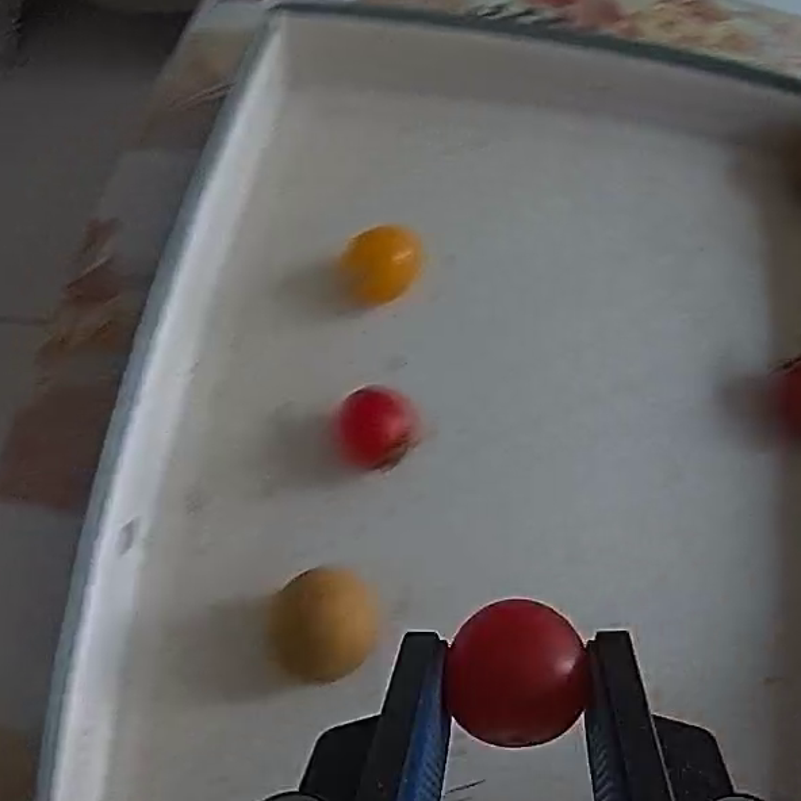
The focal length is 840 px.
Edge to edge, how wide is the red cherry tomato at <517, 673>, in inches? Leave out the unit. 0.8
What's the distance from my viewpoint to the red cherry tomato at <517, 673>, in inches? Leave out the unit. 4.2
